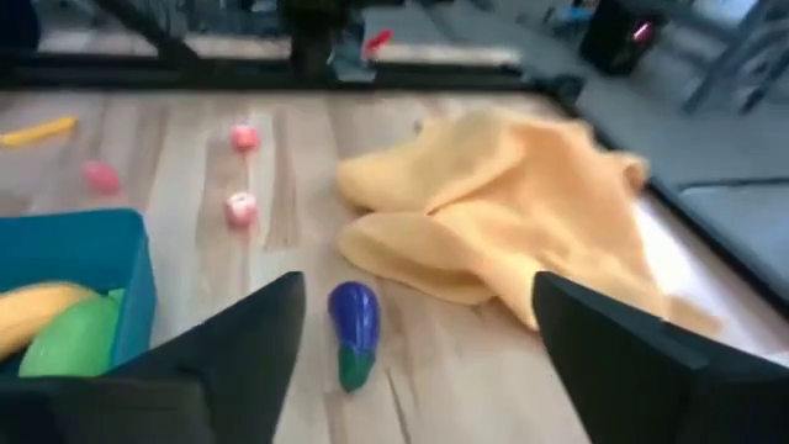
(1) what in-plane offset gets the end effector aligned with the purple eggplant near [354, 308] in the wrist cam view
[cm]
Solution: 3.7 cm to the left / 9.7 cm down
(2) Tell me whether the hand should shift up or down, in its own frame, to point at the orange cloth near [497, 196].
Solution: down
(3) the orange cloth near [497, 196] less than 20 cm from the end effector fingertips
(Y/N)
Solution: N
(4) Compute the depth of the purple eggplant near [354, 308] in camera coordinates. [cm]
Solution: 27.5 cm
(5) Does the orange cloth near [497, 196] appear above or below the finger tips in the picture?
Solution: above
